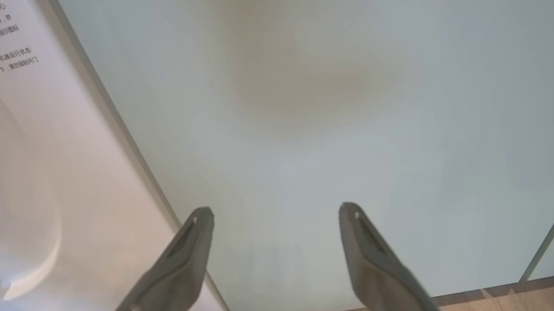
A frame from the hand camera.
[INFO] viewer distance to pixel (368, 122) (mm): 245
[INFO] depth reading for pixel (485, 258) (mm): 379
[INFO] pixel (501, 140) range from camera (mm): 267
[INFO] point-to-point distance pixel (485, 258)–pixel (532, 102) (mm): 229
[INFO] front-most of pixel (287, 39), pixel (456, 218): pixel (287, 39)
